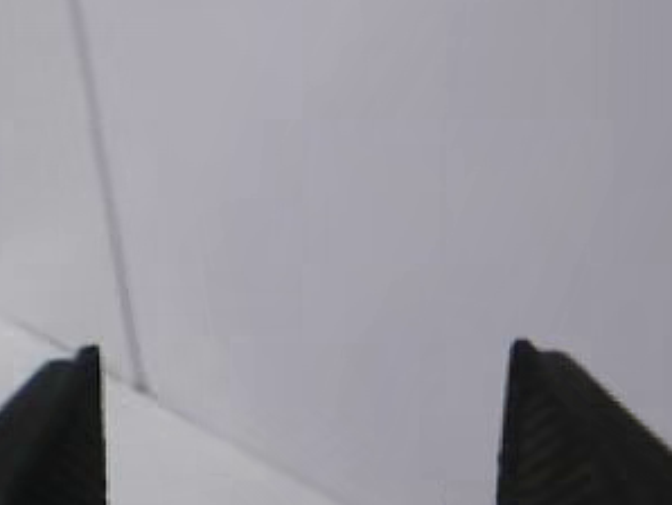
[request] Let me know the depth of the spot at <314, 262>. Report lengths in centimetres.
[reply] 50.6 cm.
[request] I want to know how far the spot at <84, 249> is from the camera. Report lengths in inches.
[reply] 24.8 in.
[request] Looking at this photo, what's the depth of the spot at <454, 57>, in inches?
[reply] 15.9 in.
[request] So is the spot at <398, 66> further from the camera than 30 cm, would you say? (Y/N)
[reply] Y.
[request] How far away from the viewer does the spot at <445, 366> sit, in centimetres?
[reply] 48.5 cm.
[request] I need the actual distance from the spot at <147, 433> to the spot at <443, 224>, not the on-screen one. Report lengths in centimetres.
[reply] 28.7 cm.
